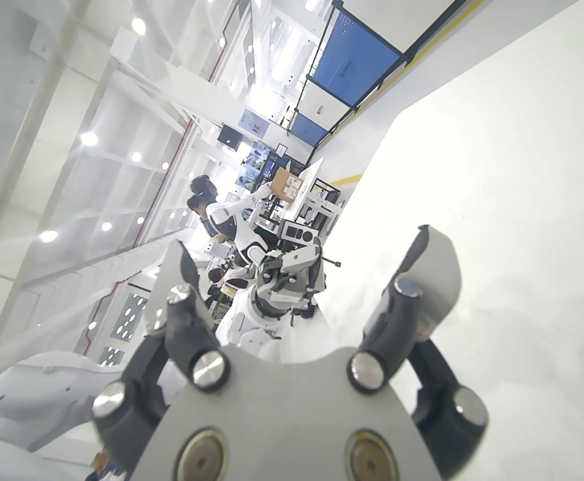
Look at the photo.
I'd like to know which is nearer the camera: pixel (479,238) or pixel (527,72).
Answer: Pixel (479,238).
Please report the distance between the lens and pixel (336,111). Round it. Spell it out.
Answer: Four hundred four centimetres.
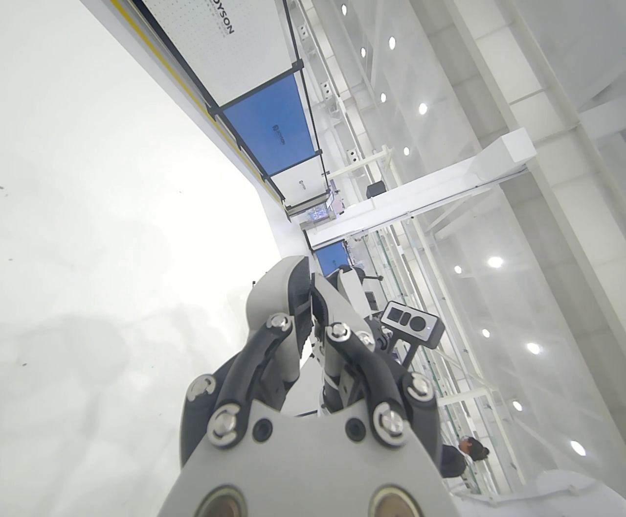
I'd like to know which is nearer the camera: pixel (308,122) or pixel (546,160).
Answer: Pixel (308,122).
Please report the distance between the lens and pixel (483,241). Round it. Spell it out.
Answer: Three hundred fifty-four centimetres.
